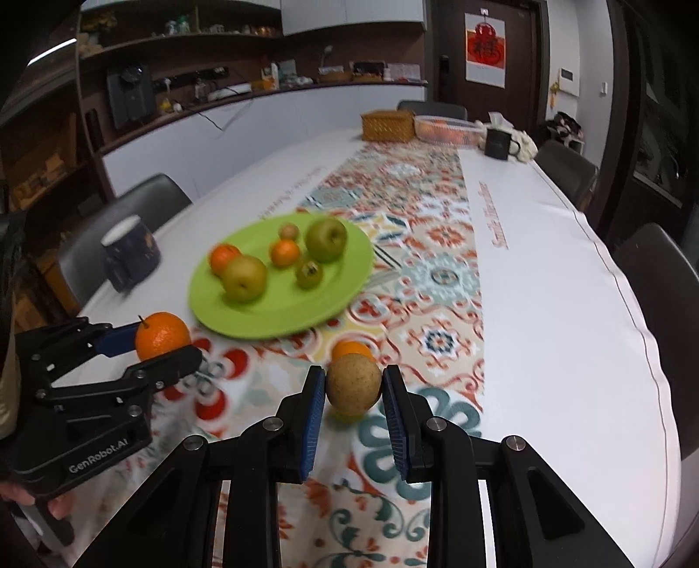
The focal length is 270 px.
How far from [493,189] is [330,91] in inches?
68.43

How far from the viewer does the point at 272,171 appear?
2.064 ft

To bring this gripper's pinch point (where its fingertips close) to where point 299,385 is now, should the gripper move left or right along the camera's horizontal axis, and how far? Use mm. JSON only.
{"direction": "left", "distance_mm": 46}

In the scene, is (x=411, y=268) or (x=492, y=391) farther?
(x=411, y=268)

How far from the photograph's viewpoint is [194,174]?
981 millimetres

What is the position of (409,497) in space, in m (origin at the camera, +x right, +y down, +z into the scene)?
(0.037, 0.133, 0.144)

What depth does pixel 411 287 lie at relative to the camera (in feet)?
0.941

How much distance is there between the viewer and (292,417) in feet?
0.262

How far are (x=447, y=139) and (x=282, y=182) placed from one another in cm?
59.1

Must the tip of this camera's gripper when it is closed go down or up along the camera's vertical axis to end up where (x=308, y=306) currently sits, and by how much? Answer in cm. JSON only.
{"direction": "up", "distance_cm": 3.2}

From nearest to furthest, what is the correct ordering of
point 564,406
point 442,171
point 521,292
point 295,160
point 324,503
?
point 324,503, point 564,406, point 521,292, point 442,171, point 295,160

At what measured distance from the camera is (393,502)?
0.143m

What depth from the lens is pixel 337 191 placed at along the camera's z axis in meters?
0.486

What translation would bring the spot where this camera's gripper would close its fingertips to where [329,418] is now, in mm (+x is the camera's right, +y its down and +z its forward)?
(-20, 53, 62)

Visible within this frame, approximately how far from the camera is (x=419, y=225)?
1.250 ft

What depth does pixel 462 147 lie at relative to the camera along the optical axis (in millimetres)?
764

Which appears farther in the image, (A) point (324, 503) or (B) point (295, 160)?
(B) point (295, 160)

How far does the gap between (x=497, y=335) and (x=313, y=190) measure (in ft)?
1.393

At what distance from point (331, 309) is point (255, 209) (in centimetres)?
32.7

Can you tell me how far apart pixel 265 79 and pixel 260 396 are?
6.531ft

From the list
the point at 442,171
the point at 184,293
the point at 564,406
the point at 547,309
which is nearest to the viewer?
the point at 564,406

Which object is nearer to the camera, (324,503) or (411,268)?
(324,503)

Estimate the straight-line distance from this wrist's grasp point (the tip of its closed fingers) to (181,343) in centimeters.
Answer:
10.9

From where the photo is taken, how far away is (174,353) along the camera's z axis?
127 mm

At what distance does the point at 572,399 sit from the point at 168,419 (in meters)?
0.371

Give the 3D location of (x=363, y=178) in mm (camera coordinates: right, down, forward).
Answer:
(20, -262, 534)

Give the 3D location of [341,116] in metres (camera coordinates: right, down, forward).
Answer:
(-0.092, -1.376, 1.677)
